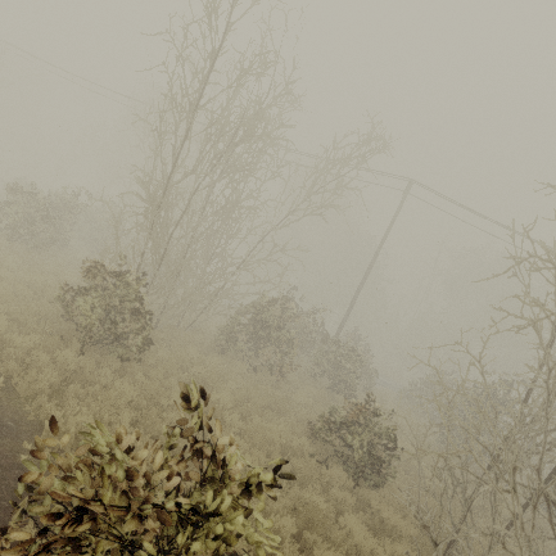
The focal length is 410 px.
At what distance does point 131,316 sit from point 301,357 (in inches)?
571

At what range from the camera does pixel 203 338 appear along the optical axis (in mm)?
17420

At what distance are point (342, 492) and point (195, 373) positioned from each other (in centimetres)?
503

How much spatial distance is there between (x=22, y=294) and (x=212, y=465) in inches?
427

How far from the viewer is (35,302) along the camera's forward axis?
11281 mm

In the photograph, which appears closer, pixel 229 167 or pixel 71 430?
pixel 71 430

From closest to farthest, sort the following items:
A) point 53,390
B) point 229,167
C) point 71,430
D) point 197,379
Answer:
1. point 71,430
2. point 53,390
3. point 197,379
4. point 229,167

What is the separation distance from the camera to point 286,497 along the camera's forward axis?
8.15 metres

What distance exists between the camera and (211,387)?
11719 mm

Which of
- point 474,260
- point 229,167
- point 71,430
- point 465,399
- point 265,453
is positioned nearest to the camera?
point 71,430

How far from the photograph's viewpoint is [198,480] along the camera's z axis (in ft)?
11.1

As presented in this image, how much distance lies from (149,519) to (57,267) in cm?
1477

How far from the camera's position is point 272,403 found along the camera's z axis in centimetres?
1271

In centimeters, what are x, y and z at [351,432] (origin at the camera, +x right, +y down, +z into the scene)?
(180, 394, 1095)

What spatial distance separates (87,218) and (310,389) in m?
18.8

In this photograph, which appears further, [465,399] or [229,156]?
[465,399]

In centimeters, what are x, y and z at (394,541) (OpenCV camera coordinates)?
(227, 527, 872)

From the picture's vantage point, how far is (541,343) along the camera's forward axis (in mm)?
6944

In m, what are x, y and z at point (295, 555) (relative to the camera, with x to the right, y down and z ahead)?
(0.23, 4.28, 6.54)

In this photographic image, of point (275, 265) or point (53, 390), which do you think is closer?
point (53, 390)

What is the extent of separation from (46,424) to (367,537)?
6.16 meters

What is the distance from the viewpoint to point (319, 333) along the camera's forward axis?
2446 centimetres

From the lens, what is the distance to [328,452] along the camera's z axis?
39.3 feet
